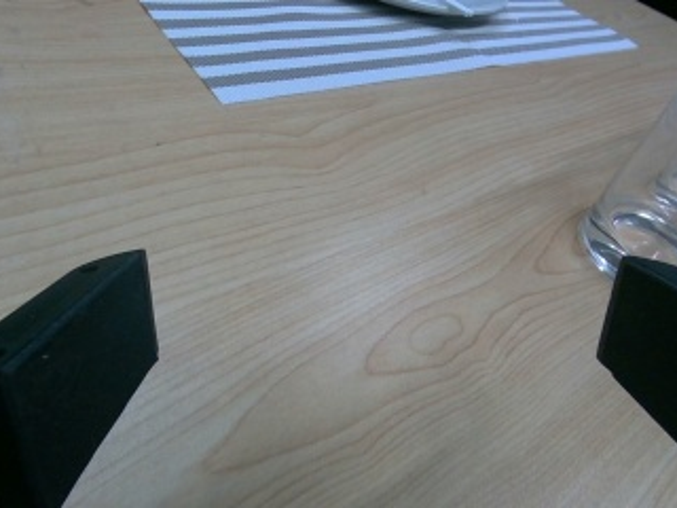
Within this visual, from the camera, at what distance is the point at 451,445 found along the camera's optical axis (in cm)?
14.0

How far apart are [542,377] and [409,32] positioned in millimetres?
280

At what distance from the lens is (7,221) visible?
6.18 inches

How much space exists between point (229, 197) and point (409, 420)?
11.1 cm

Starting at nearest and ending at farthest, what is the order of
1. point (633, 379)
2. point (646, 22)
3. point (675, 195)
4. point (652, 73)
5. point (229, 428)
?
point (633, 379) < point (229, 428) < point (675, 195) < point (652, 73) < point (646, 22)

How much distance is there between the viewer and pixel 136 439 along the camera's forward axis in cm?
12.2

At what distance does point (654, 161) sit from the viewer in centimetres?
18.9

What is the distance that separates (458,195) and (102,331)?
184 millimetres

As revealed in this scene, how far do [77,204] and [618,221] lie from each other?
0.741 feet

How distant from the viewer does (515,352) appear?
16.9 cm

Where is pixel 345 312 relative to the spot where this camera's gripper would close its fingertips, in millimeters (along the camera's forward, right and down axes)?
(52, -7, 14)

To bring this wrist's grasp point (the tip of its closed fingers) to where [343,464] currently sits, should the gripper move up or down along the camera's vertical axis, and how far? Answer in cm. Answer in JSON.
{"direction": "down", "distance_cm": 5.3}

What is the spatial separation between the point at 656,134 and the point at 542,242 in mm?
63

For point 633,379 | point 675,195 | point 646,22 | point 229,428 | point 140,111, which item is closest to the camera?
point 633,379

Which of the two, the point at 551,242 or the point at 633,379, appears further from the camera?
the point at 551,242

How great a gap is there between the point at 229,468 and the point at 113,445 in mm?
31

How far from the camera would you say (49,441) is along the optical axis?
0.061 m

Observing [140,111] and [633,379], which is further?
[140,111]

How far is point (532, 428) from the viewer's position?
0.492 ft

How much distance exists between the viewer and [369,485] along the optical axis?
12.7cm

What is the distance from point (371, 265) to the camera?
7.16 inches

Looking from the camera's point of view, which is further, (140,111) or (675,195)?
(140,111)

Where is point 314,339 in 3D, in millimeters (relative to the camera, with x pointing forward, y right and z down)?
(154, -8, 29)

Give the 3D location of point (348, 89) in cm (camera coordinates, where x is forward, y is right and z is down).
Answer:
(27.0, 0.6, -9.7)

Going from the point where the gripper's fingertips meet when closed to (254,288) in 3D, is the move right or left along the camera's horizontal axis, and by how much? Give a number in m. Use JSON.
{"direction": "left", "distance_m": 0.039}

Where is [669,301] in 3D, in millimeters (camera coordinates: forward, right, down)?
(77, 56, 8)

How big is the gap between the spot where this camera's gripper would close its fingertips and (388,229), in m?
0.087
